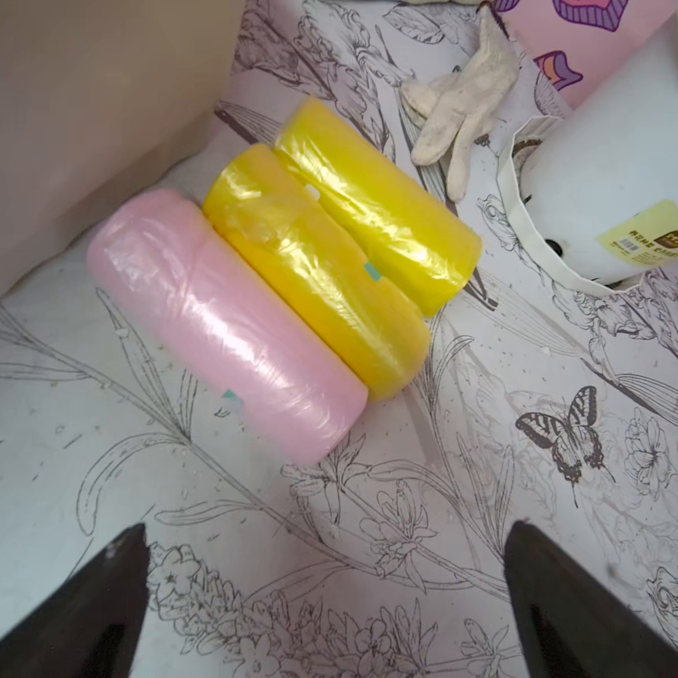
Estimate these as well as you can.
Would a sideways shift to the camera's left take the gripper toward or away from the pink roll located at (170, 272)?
toward
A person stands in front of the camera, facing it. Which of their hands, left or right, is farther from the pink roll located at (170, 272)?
left
